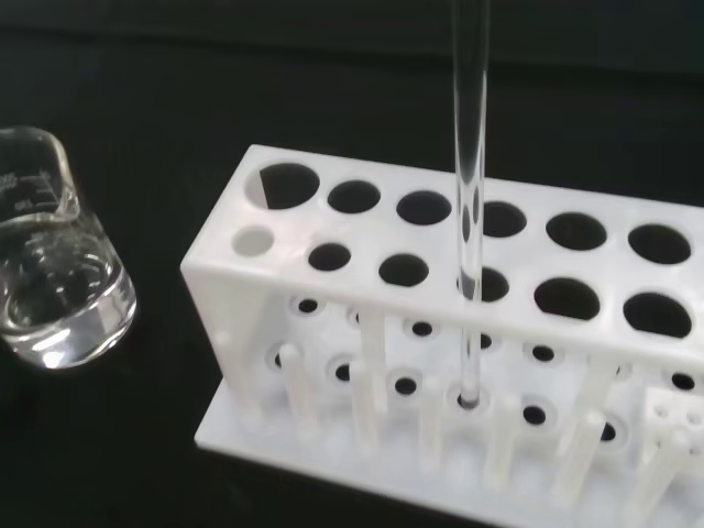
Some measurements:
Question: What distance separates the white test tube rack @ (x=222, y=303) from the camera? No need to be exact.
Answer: Approx. 26 cm

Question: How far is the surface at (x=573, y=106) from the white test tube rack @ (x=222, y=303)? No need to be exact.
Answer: Approx. 28 cm

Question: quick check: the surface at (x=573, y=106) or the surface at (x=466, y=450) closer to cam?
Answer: The surface at (x=466, y=450)

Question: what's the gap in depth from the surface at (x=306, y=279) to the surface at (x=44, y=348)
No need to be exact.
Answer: Approx. 8 cm

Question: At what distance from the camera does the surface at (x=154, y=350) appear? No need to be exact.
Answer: Approx. 33 cm

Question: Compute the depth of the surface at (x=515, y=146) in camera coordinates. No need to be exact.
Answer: Approx. 41 cm

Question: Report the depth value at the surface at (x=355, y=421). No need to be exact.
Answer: Approx. 26 cm

